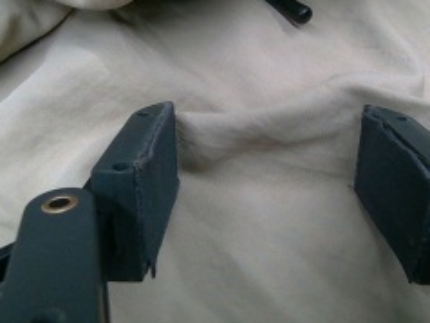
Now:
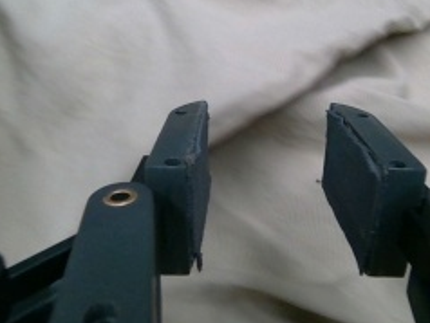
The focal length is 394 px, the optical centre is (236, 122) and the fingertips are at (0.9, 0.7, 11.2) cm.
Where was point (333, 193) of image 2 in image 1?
[371, 200]
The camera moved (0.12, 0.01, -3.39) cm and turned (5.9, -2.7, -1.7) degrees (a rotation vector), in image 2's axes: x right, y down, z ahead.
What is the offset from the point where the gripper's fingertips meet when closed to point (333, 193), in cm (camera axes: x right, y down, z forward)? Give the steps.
Same point in image 1: (371, 200)
Lens distortion: small
Without the rotation = (371, 200) rotated by (-5.9, 2.7, 1.7) degrees = (393, 249)
Shift in x = 393 - 333 = 60 px
Pixels from centre = 393 - 236 = 157 px
Depth = (focal length × move right - pixels from centre × move ahead) / shift = (394 × 0.12 - 157 × (-3.39)) / 60 = (47.28 - (-532.23)) / 60 = 579.51 / 60 = 9.7 cm
Right of the camera = (x - centre x) × depth / focal length = (333 - 236) × 9.7 / 394 = 2.4 cm
Down from the camera = (y - centre y) × depth / focal length = (193 - 122) × 9.7 / 394 = 1.7 cm
From the fingertips = (right, down, depth) - fingertips = (2.4, 1.7, 9.7) - (0.9, 0.7, 11.2) = (1.5, 1.0, -1.5) cm
If I closed now, would that point be between the fingertips? yes
